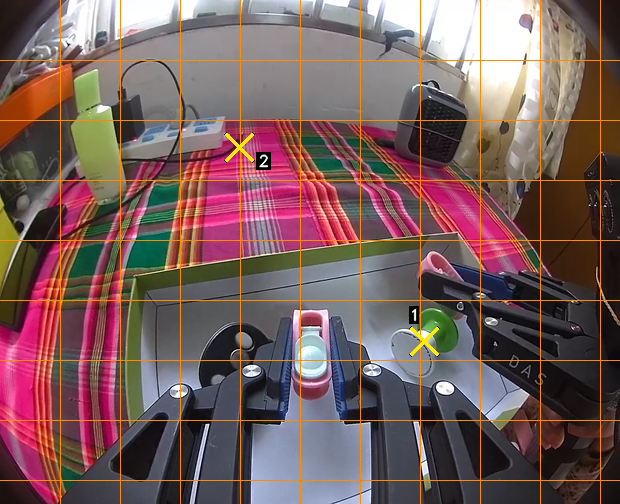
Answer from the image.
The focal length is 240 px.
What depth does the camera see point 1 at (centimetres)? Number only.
11.1
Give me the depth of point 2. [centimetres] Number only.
28.8
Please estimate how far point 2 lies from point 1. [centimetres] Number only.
30.9
